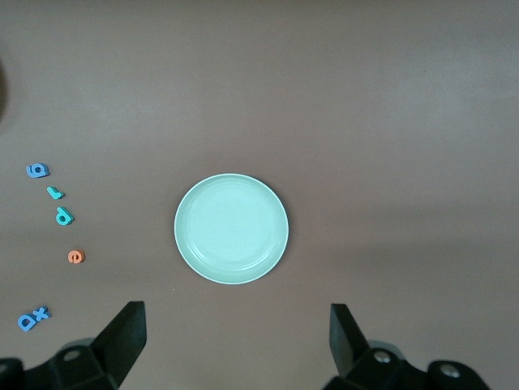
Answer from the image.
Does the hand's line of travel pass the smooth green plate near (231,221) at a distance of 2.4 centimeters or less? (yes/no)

No

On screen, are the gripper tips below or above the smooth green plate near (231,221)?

In the picture, the gripper tips are below the smooth green plate near (231,221).

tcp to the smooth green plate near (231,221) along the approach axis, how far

The smooth green plate near (231,221): 15.7 inches.

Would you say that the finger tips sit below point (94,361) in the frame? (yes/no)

No.

